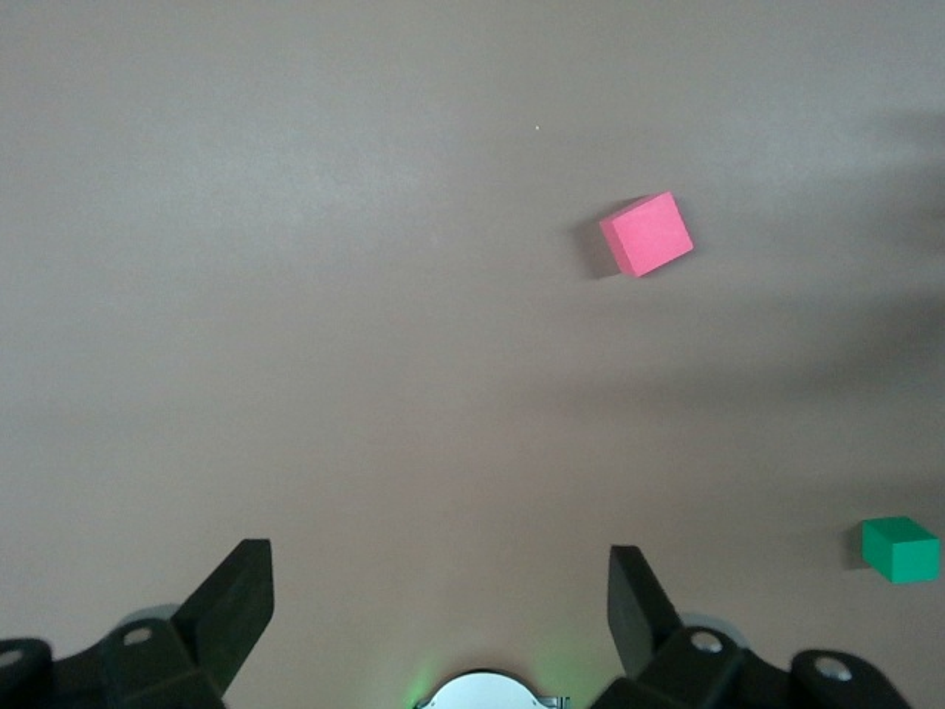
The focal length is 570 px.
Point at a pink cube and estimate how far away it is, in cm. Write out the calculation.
Location: (647, 235)
Edges: (613, 250), (680, 217)
Apparent size = √((680 − 613)² + (250 − 217)²) = 75 px
Actual size ≈ 6.8 cm
Distance = focal length × actual size / apparent size = 570 × 6.8 / 75 = 51.7 cm
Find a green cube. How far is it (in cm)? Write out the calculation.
Location: (901, 550)
Edges: (901, 517), (901, 582)
Apparent size = 582 − 517 = 65 px
Actual size ≈ 7.2 cm
Distance = focal length × actual size / apparent size = 570 × 7.2 / 65 = 63.1 cm
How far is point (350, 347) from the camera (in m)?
0.61
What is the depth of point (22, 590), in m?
0.69
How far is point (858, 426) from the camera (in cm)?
63.0
